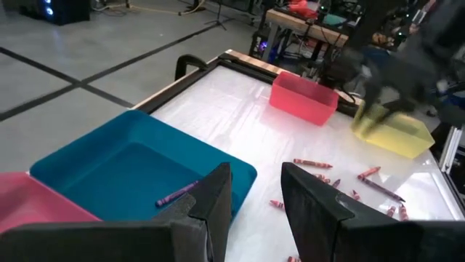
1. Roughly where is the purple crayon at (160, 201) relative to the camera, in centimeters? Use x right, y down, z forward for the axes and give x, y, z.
[-11.4, 10.4, 36.5]
